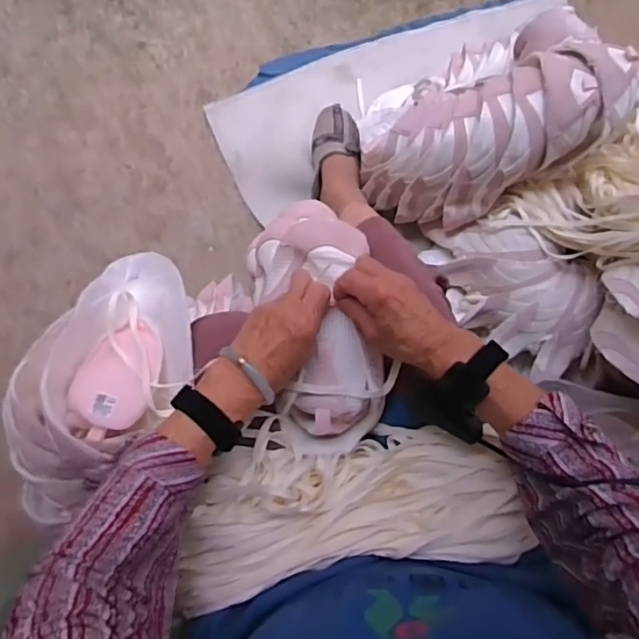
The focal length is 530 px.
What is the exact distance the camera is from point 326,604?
408 millimetres

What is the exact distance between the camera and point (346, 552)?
486 mm

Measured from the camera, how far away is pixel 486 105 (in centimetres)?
75.1

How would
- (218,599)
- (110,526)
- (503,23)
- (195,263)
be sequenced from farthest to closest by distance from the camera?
(503,23) > (195,263) > (218,599) > (110,526)

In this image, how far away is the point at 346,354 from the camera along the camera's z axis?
518 millimetres

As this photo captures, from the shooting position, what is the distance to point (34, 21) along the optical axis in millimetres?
1114

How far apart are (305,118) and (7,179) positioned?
593 millimetres

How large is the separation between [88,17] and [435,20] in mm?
721

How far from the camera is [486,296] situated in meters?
0.835

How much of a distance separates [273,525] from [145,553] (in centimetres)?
12.3

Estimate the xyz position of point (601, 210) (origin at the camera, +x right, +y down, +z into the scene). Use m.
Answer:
(0.411, -0.159, 0.769)

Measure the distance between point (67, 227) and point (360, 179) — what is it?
56.8 centimetres

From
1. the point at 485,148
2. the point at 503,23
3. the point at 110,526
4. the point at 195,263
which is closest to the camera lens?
the point at 110,526

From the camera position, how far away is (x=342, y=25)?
1.083m

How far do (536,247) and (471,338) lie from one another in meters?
0.424

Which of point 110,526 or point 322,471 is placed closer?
point 110,526

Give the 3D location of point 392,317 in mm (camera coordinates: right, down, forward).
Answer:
(64, -2, 462)

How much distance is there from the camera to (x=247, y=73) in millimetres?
1064

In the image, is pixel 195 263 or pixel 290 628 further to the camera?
pixel 195 263

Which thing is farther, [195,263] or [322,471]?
[195,263]

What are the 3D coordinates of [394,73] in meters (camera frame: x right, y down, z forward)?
(0.148, -0.484, 1.039)

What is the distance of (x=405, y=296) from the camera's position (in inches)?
18.23

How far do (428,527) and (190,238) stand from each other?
69.6 cm
